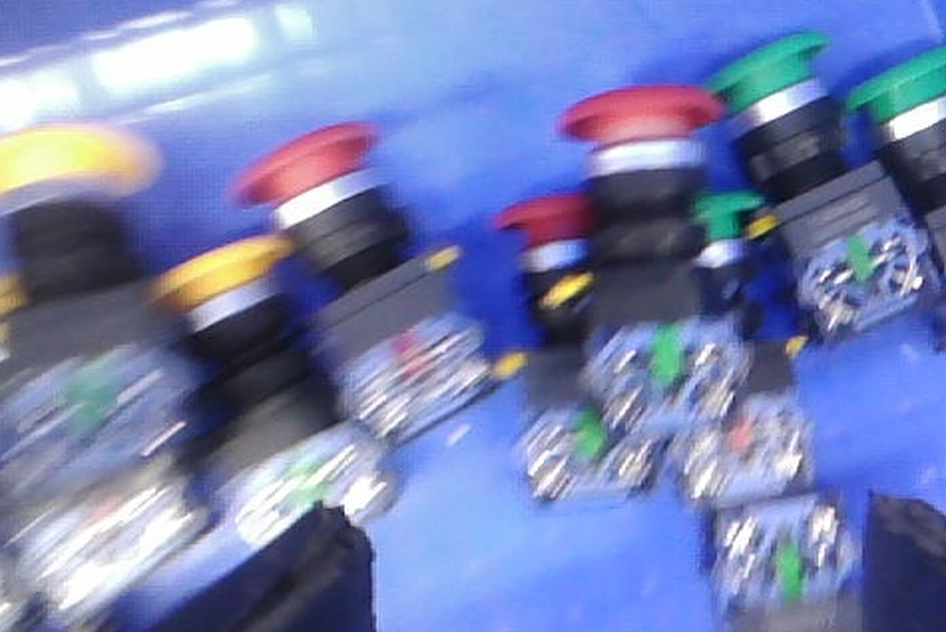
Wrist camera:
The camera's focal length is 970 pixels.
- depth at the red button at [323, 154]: 23.7 cm
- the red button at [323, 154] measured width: 1.1 cm
